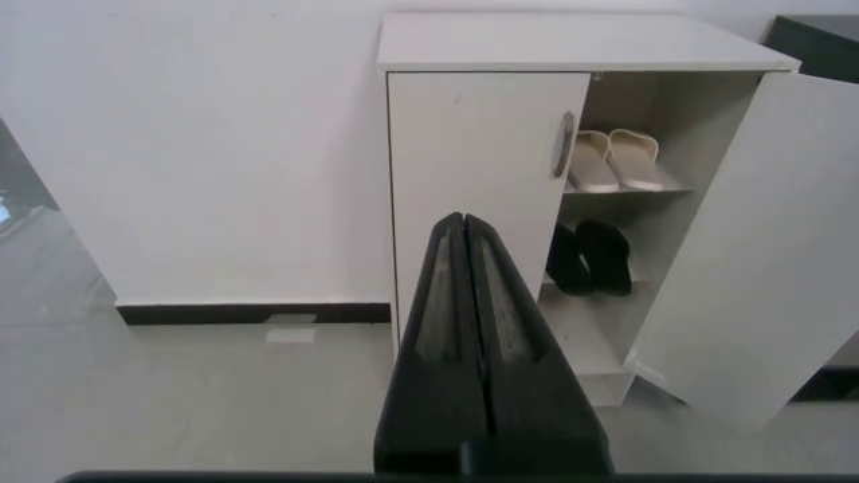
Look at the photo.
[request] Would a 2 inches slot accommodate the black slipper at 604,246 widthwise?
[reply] no
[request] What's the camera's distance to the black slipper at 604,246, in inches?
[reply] 33.5 inches
